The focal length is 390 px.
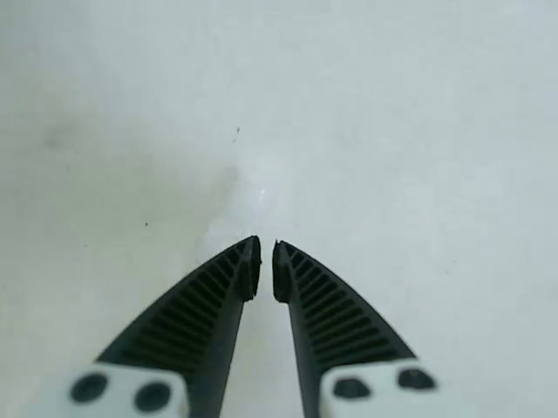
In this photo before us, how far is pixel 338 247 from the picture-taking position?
17.3 cm

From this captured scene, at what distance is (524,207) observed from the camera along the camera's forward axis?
0.571 ft

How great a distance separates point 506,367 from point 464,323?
0.035m

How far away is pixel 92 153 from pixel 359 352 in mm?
130

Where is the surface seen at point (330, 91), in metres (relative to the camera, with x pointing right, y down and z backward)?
(0.018, -0.047, -0.158)

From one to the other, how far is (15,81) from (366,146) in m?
0.141

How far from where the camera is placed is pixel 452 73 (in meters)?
0.159

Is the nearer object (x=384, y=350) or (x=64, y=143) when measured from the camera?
(x=384, y=350)

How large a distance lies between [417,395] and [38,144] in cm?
16.1

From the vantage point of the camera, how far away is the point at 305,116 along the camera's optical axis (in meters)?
0.160

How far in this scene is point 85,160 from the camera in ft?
0.524

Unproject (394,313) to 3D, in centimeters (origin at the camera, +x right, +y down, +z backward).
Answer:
(5.0, 4.8, -18.2)

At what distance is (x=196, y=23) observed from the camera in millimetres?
150

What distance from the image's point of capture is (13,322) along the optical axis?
0.574 feet

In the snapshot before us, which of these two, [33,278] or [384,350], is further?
[33,278]

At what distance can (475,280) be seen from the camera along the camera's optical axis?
180mm

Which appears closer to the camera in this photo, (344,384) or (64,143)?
(344,384)

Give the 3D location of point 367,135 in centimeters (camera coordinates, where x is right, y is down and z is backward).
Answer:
(3.4, -3.1, -16.3)

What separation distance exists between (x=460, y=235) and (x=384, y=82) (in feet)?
0.247

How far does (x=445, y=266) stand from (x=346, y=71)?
0.315 ft

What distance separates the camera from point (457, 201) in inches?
6.75
